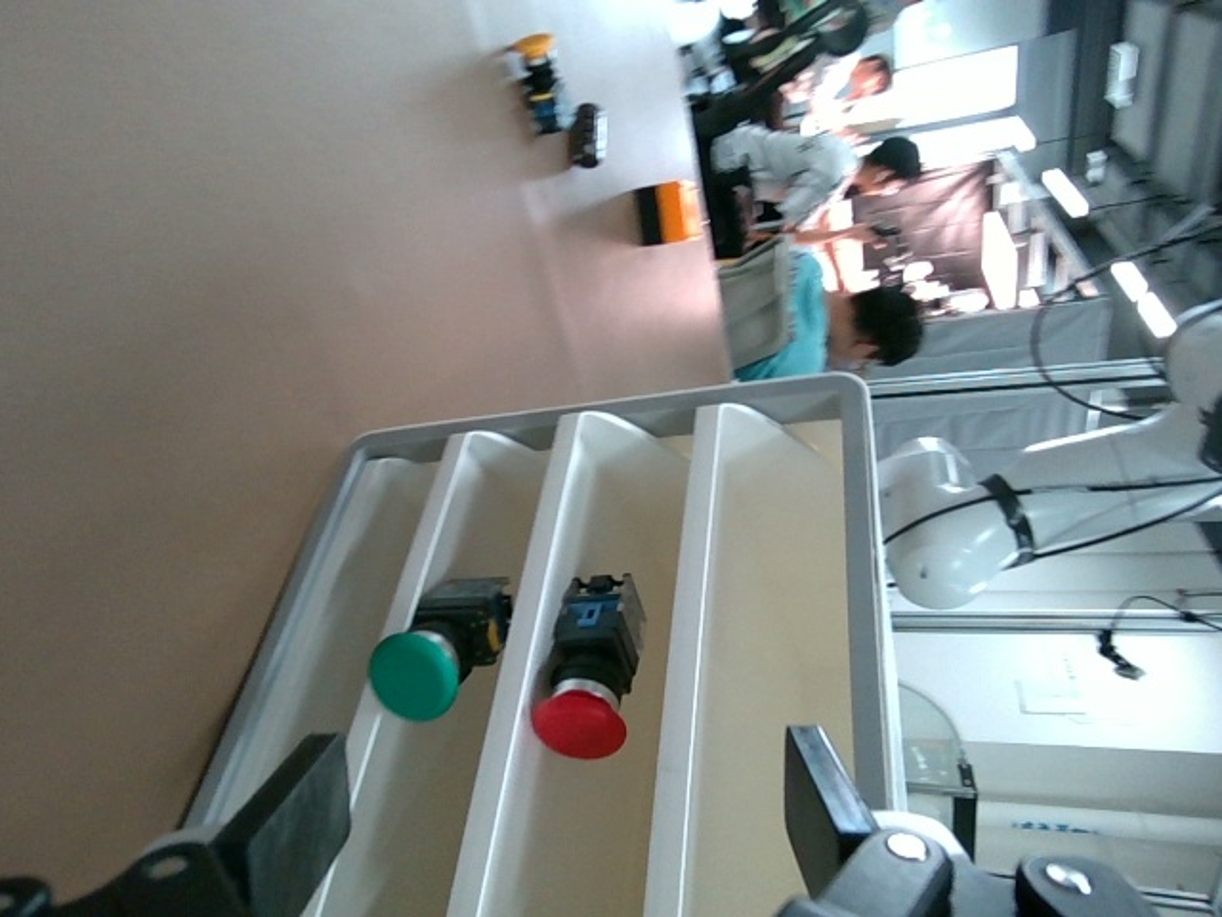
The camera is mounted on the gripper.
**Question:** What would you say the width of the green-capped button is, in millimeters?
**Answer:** 38

